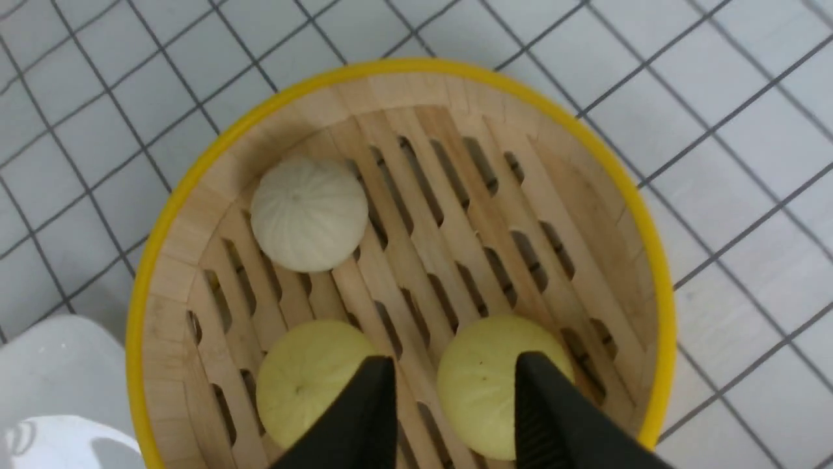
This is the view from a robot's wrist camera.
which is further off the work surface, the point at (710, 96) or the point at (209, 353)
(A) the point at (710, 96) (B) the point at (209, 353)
B
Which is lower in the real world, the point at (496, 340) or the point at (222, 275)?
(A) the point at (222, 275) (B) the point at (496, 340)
A
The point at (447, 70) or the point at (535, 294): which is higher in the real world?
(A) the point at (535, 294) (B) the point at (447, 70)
B
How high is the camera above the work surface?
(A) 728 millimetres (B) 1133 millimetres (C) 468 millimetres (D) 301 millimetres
D
